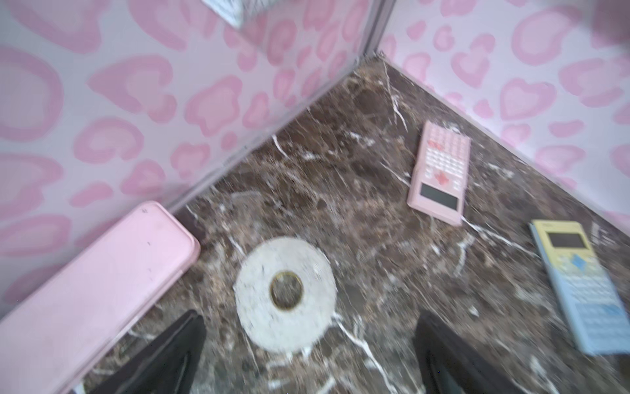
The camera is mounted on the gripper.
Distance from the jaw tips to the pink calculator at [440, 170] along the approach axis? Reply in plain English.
The approach-axis offset between the TCP and the pink calculator at [440, 170] is 10.6in.
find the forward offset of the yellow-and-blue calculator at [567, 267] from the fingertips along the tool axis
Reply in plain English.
The gripper's remaining advance to be level with the yellow-and-blue calculator at [567, 267] is 6.7in.
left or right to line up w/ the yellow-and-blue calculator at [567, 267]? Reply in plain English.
Relative to my fingers, the yellow-and-blue calculator at [567, 267] is on my right.
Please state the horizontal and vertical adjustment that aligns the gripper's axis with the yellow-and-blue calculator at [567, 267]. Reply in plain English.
To line the gripper up with the yellow-and-blue calculator at [567, 267] in its own frame, it should move 14.2in right and 5.3in down.
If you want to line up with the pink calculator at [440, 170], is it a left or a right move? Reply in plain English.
To center on the pink calculator at [440, 170], the arm must translate right.
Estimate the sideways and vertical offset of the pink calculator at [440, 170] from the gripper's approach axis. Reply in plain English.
The in-plane displacement from the gripper axis to the pink calculator at [440, 170] amounts to 8.2in right and 1.4in down.
